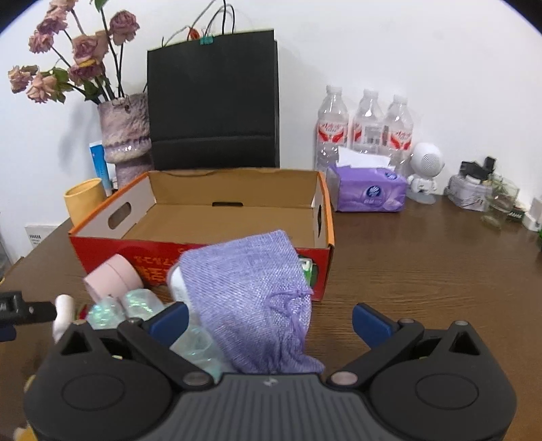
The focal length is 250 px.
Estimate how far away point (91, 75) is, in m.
0.305
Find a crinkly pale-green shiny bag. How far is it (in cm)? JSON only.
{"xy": [135, 303], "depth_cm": 17.3}
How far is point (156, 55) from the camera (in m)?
0.345
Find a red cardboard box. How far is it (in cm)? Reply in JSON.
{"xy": [216, 217], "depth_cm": 42.5}
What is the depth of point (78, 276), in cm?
29.5
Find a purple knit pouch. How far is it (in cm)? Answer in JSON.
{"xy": [252, 305], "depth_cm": 17.6}
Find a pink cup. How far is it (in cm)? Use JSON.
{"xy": [113, 277], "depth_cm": 22.4}
